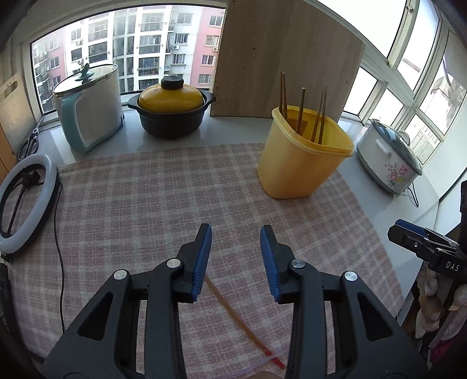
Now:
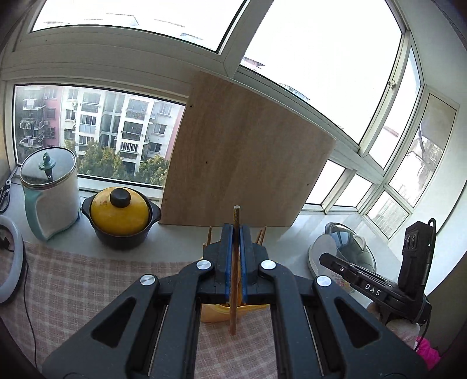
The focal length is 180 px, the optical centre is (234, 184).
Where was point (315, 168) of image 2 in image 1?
[351, 67]
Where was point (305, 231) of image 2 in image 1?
[350, 135]
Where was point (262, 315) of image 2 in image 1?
[331, 195]
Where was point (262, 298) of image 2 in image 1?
on the gripper
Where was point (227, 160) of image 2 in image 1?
[272, 47]
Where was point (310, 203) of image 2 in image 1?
[348, 111]
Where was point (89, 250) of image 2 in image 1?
[137, 149]
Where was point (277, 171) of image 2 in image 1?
[318, 63]
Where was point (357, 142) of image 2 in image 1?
[385, 56]
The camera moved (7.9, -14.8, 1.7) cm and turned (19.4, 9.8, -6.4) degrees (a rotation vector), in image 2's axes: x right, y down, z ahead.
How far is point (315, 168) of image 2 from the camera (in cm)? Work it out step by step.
In image 1: (351, 67)
Lens distortion: too large to triangulate
Depth by eye ≈ 63.8 cm
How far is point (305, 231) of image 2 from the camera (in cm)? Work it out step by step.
In image 1: (350, 135)
Lens distortion: too large to triangulate
Depth by eye ≈ 76.8 cm
